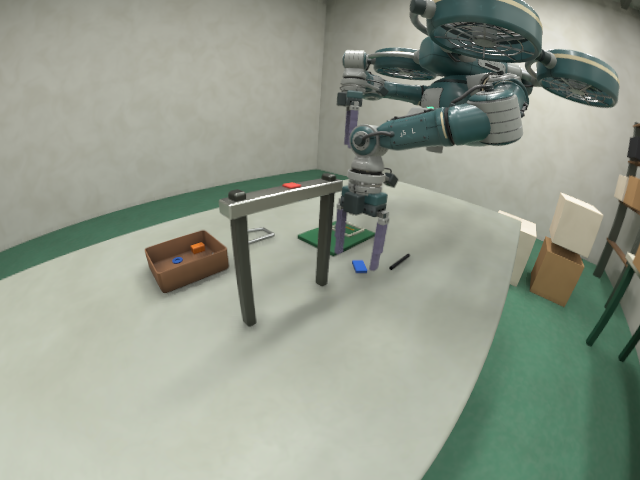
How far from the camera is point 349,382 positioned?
12.52 inches

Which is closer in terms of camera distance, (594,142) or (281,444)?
(281,444)

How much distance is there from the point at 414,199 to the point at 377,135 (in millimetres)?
791

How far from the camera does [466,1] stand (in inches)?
9.85

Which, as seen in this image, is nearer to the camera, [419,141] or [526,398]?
[419,141]

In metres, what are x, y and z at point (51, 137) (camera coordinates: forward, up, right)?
(1.912, 1.297, -3.398)

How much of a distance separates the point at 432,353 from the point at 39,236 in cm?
435.9

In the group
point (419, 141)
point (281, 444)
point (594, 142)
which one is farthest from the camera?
point (594, 142)

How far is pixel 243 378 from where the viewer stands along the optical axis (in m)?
0.311

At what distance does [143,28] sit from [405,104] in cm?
421.5

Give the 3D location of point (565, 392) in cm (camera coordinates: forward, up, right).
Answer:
(88.0, -89.6, 144.3)

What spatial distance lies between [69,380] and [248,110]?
14.945ft

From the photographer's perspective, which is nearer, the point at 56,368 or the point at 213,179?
the point at 56,368

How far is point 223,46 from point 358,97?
405.4 centimetres

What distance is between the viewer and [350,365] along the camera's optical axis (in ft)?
1.132

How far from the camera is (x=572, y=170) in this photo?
91.47 inches

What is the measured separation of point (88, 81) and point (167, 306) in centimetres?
379.3

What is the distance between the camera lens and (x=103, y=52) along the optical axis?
6.465 feet

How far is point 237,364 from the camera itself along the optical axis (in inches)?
13.04

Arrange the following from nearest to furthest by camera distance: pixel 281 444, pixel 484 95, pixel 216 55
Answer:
1. pixel 281 444
2. pixel 484 95
3. pixel 216 55

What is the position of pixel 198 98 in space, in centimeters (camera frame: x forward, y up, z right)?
(330.2, 213.3, -183.1)

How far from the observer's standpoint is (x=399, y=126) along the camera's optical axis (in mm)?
377

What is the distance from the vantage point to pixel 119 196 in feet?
9.717
